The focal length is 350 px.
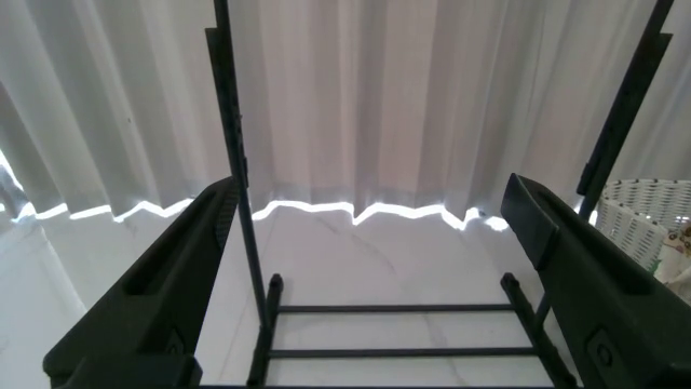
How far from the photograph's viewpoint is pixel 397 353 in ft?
2.906

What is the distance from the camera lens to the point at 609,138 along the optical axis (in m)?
0.657

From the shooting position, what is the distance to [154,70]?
4.030ft

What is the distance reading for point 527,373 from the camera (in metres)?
0.840

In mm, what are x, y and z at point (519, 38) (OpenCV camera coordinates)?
(565, -505, 1109)

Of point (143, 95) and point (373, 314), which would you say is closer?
point (373, 314)

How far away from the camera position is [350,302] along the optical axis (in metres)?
1.038

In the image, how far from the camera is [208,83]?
121.7 centimetres

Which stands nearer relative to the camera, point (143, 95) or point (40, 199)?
point (143, 95)

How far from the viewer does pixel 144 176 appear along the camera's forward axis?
143.6 centimetres

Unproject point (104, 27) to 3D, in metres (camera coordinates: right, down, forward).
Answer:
(-0.768, -0.543, 1.112)

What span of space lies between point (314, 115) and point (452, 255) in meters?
0.709

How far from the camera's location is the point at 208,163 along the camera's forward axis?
4.690 ft

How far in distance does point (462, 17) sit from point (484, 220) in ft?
2.465

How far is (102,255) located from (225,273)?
45.8cm

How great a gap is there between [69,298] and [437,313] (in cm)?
108.2

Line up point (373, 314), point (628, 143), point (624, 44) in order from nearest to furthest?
point (373, 314) < point (624, 44) < point (628, 143)

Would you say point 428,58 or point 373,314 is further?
point 428,58

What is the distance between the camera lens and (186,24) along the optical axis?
112.1 cm

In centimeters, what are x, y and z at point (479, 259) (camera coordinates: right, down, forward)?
(46.8, 21.8, 119.6)

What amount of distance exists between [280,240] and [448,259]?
59.8 cm

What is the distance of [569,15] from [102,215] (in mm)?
1824

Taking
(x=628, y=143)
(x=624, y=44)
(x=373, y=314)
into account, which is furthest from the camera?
(x=628, y=143)
